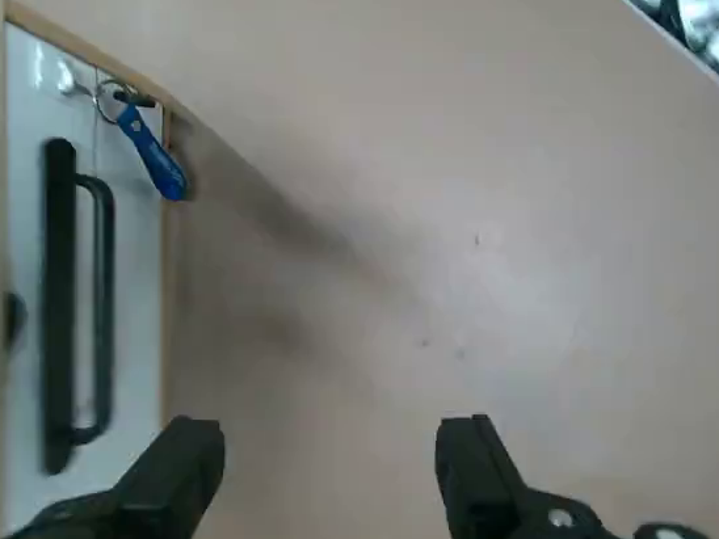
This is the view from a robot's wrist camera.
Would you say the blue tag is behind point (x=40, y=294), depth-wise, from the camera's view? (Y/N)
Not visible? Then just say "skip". Y
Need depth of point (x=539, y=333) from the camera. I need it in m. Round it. approx. 0.45 m
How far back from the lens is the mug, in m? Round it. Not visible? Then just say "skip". skip
